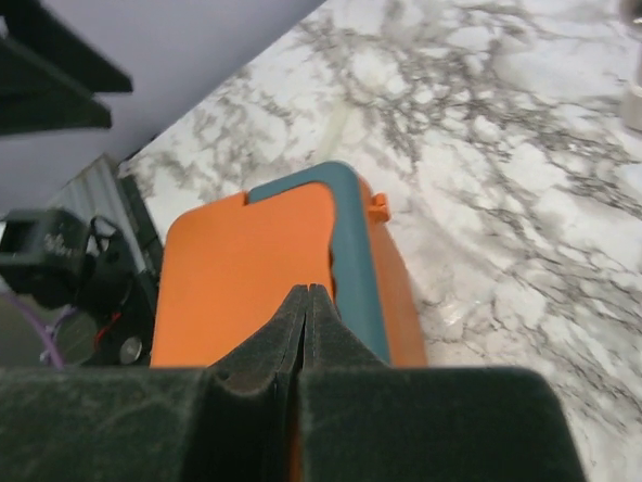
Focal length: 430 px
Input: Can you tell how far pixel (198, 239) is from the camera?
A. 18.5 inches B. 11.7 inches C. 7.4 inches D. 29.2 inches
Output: B
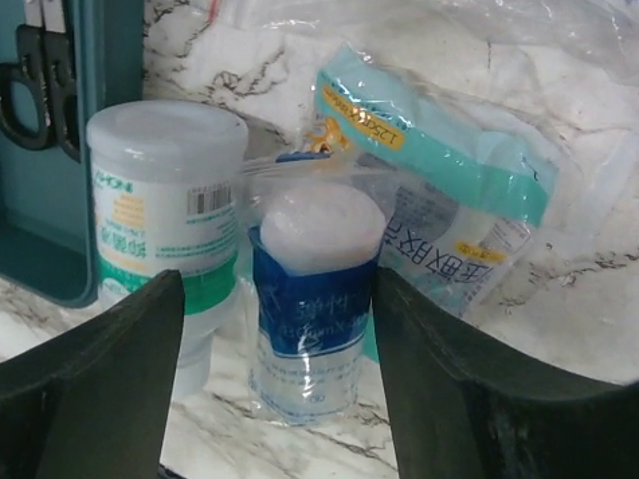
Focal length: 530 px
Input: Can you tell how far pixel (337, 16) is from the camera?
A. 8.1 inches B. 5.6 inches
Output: B
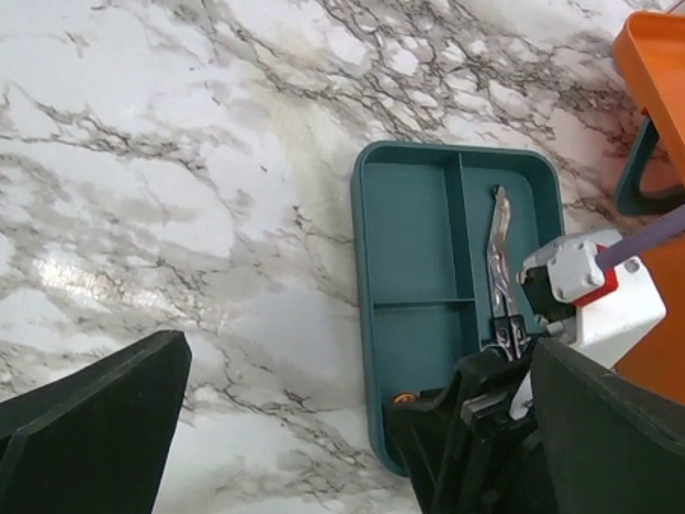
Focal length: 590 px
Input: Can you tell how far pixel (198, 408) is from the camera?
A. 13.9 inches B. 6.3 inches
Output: A
